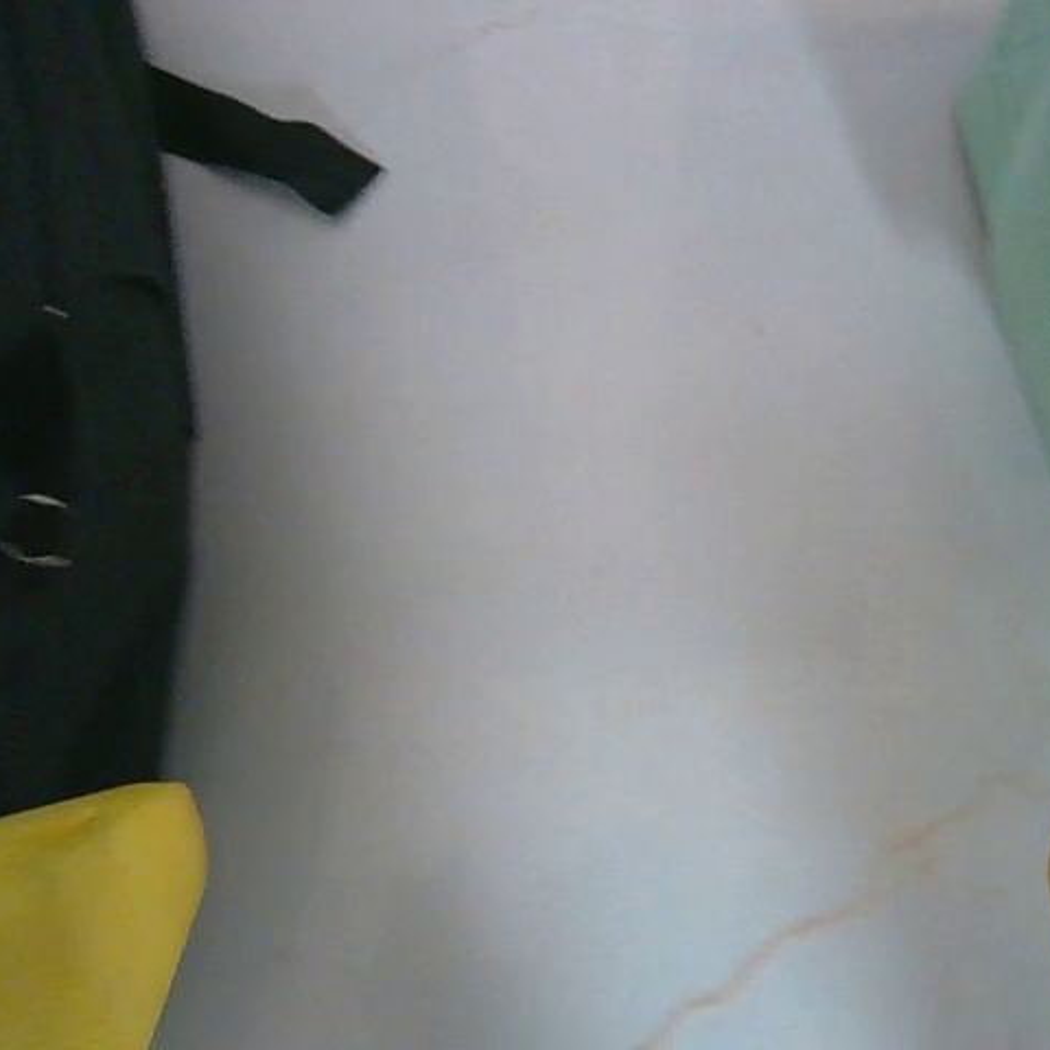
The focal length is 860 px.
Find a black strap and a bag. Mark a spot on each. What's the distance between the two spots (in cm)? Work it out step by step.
Black strap: at (208, 125), depth: about 25.9 cm
Bag: at (57, 388), depth: about 15.4 cm
Gap in the image plane: about 9.9 cm
Depth gap = 25.9 - 15.4 = 10.5 cm
Distance = sqrt(gap in the image plane^2 + depth gap^2) = sqrt(9.9^2 + 10.5^2) = 14.4 cm
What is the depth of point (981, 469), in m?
0.222
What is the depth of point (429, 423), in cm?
22.5
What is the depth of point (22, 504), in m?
0.145
